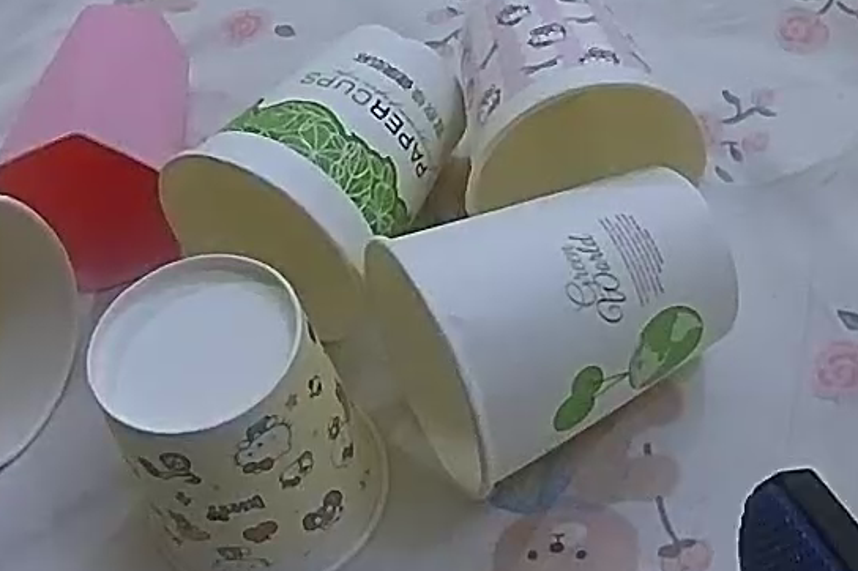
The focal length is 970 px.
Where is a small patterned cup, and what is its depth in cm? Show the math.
Position in the image: (262, 477)
Edges: (139, 481), (335, 372)
Size in pixels = sqrt((335 - 139)^2 + (481 - 372)^2) = 224 px
Physical size: about 5.3 cm
Distance = focal length * physical size / size in pixels = 970 * 5.3 / 224 = 23.0 cm
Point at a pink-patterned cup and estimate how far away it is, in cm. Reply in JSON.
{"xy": [568, 106], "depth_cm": 24.9}
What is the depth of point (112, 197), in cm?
29.9
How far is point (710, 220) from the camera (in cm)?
23.5
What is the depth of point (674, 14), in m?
0.356
